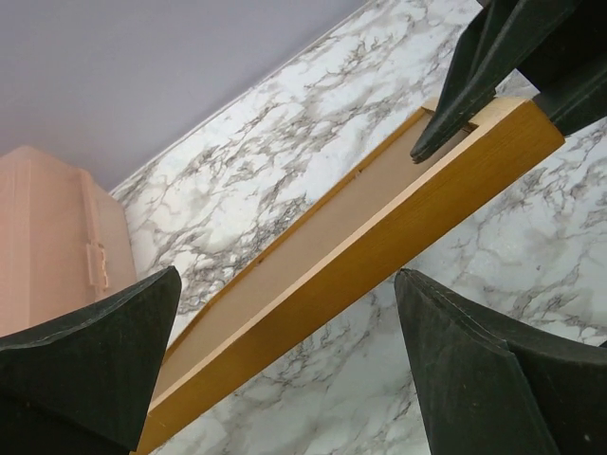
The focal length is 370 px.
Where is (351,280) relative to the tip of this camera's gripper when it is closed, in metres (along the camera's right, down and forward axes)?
(0.025, 0.001, 0.003)

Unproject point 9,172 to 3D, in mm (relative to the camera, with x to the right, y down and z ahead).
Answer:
(-434, -87, 539)

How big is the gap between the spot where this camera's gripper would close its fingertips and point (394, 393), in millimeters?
395

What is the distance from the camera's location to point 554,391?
5.9cm

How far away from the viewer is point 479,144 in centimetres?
12.5

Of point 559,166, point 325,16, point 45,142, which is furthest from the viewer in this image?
point 325,16

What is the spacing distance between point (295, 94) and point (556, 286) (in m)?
0.549

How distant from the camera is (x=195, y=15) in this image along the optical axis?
0.622 m

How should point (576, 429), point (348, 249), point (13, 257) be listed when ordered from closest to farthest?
point (576, 429) → point (348, 249) → point (13, 257)

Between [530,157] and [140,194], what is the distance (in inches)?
29.13

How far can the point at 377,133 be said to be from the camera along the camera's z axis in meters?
0.640

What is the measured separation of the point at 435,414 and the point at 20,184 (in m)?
0.626

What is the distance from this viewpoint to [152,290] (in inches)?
4.73

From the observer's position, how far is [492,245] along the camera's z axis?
51.3 cm

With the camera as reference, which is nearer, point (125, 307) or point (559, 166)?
point (125, 307)

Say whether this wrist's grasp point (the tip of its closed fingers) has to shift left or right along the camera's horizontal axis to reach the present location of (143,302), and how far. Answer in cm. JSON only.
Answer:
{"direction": "left", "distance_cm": 4.3}

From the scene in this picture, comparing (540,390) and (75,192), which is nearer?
(540,390)

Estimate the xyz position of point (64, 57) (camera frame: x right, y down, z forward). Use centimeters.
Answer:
(-36.8, -26.7, 56.1)

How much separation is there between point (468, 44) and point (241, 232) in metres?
0.498

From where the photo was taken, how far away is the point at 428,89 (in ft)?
2.121

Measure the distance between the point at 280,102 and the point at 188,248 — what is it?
0.335m

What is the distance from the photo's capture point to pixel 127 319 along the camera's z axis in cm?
10.2

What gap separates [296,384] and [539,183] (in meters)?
0.448

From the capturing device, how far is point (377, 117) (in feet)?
2.144

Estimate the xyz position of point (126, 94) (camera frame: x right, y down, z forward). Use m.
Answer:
(-0.319, -0.245, 0.655)

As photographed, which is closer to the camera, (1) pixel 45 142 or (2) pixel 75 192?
(2) pixel 75 192

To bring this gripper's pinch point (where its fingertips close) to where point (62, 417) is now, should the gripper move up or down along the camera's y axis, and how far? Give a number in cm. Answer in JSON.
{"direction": "down", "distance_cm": 1.9}
